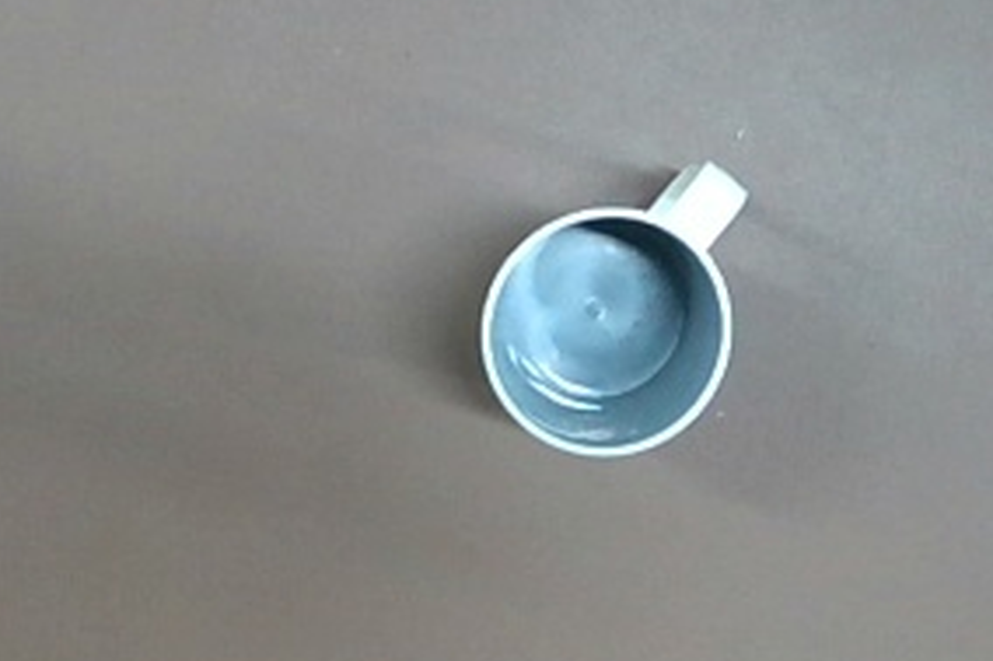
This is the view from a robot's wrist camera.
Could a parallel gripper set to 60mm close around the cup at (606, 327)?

No

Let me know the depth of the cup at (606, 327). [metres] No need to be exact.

About 0.53m

